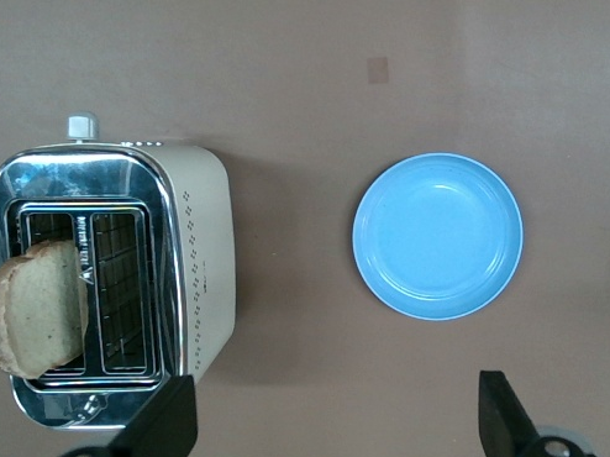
Which side of the image centre is crowded by the toaster, left or right?
=> Left.
Shifting the gripper to the camera's left: is that moving closer to the toaster?
=> Yes.
